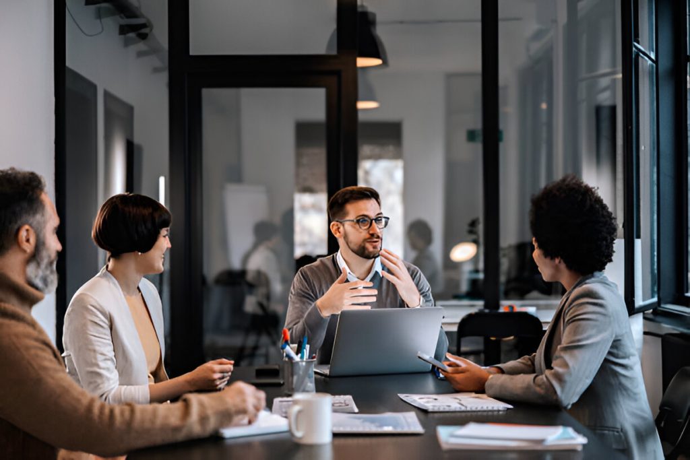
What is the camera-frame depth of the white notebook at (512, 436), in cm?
167.1
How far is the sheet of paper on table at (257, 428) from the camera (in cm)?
180.2
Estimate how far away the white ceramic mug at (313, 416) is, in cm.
171.7
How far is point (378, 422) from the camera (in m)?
1.873
